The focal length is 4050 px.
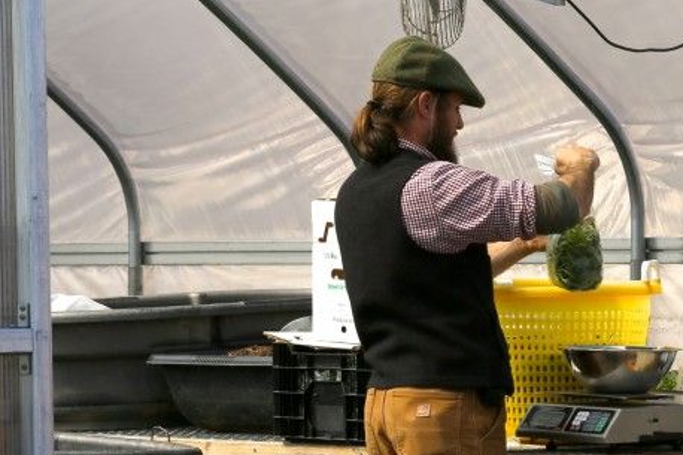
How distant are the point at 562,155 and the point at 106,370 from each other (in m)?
3.34

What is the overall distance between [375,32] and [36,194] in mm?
8492

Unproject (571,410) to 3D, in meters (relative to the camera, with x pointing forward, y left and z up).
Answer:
(8.66, -0.49, -0.39)

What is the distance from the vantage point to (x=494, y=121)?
14254 millimetres

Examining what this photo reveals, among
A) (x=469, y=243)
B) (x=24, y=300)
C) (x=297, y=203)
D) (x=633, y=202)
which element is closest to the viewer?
(x=24, y=300)

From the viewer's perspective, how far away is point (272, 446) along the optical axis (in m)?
9.41

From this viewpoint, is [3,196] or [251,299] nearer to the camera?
[3,196]

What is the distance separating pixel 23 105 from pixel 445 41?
3620mm

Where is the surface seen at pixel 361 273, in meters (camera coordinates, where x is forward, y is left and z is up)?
(8.14, -0.04, -0.09)

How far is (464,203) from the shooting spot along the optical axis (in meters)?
7.86

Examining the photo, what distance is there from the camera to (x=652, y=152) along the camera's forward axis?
524 inches

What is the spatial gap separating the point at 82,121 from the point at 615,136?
3.75m

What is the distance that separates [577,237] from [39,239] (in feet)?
9.57

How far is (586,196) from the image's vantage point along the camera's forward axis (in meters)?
8.37

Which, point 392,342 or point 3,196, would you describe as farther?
point 392,342

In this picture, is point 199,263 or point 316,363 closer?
point 316,363

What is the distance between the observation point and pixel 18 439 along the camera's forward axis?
612 cm

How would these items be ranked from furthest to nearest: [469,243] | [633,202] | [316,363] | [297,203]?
[297,203]
[633,202]
[316,363]
[469,243]

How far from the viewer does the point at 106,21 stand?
15.8 meters

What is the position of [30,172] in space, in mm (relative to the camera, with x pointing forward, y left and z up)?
(6101, 468, 83)

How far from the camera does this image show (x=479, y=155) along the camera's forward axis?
14.4 m

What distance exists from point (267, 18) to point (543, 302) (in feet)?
19.9

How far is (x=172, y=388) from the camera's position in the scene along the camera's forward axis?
36.0 feet
